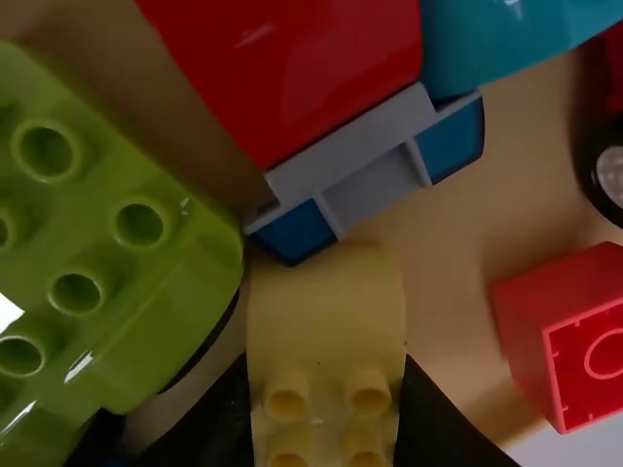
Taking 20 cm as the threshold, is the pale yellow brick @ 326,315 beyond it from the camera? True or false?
false
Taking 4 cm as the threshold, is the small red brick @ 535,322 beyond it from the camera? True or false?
true
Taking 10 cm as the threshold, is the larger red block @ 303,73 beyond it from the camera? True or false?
false
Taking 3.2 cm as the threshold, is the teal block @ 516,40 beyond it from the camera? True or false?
true
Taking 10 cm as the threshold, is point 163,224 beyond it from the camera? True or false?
false
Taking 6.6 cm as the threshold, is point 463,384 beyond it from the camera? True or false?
true
